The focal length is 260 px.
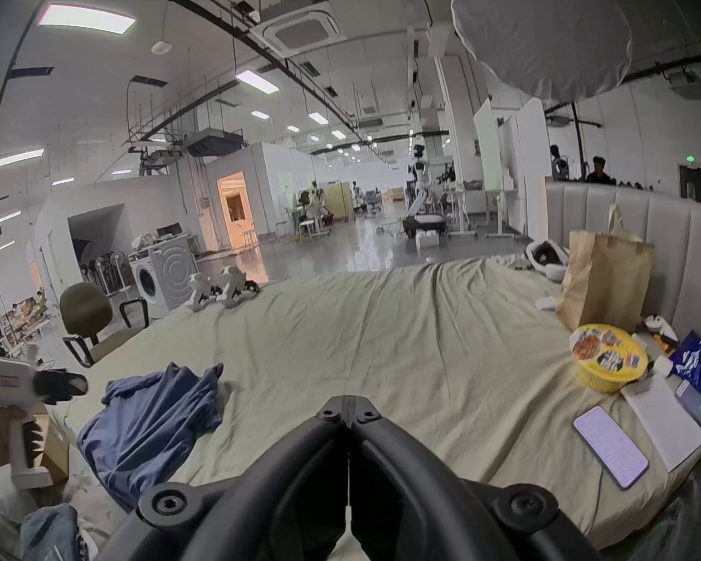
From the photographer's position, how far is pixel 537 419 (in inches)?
12.29

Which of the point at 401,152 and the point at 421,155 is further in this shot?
the point at 401,152

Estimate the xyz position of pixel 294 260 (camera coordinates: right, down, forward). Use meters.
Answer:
(-0.957, -0.346, 4.343)

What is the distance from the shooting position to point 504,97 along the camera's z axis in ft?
15.089

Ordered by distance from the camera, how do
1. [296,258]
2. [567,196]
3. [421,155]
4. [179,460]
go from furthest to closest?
[296,258] → [421,155] → [567,196] → [179,460]

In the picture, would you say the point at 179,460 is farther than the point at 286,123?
No

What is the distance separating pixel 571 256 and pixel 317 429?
0.684 metres

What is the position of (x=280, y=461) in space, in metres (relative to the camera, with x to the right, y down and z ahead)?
(-0.020, 0.052, 0.061)

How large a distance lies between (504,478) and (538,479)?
0.169 ft

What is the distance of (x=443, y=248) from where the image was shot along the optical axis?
3.328 metres

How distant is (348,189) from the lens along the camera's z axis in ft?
23.179

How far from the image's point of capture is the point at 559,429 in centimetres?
27.6

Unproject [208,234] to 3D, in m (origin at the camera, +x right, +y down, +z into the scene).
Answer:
(-4.356, -1.451, 7.129)

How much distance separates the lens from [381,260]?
3.370 meters

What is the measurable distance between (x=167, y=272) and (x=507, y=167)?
15.966 feet

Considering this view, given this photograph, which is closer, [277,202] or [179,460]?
[179,460]

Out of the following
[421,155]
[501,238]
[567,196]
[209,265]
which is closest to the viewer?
[567,196]

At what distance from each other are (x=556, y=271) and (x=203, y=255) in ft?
26.526

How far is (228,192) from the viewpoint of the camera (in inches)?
282.49

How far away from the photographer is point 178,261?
2489 mm

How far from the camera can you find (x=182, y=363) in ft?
2.169

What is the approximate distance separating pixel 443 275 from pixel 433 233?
2.721m

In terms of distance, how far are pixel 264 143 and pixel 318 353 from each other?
7679mm
